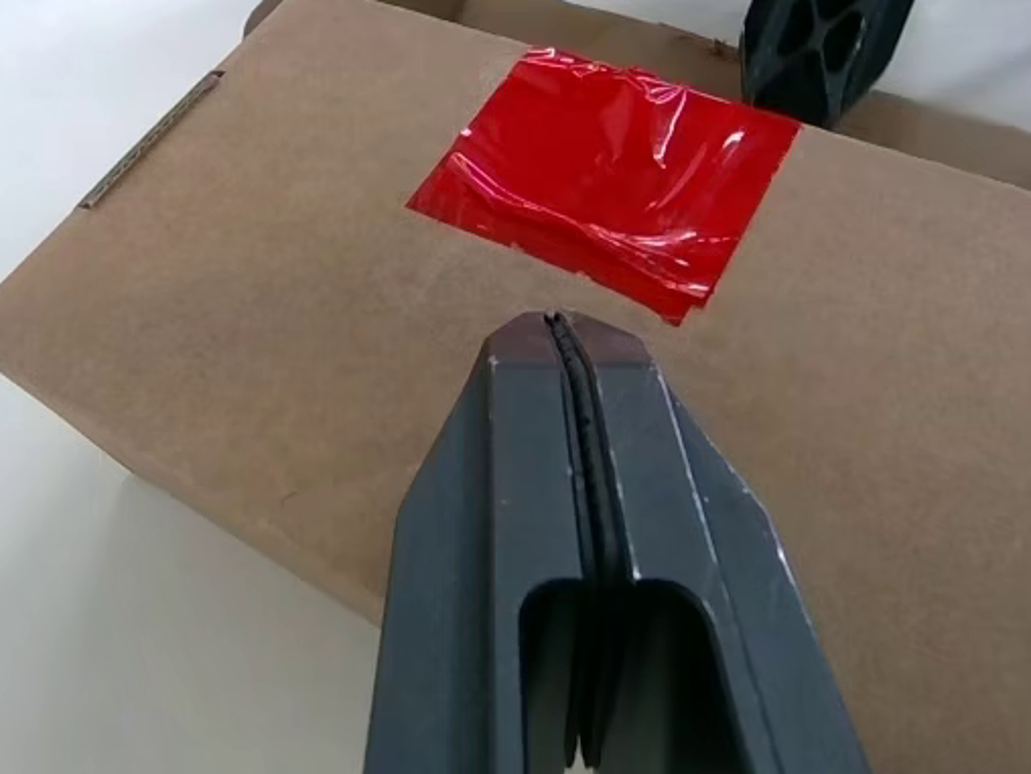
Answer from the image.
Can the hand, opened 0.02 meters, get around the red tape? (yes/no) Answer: no
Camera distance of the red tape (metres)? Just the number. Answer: 0.120
